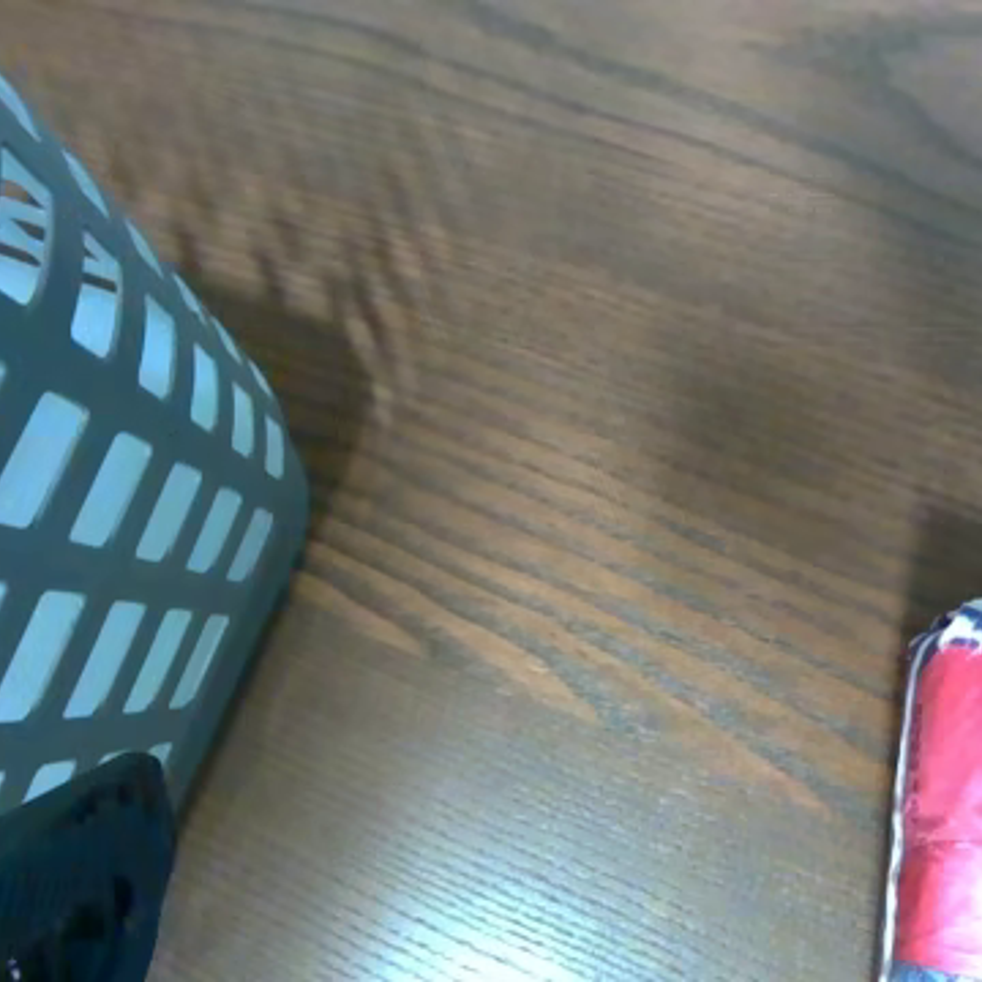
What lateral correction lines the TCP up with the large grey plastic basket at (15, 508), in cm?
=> left 10.1 centimeters
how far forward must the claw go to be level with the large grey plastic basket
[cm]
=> 6.5 centimeters
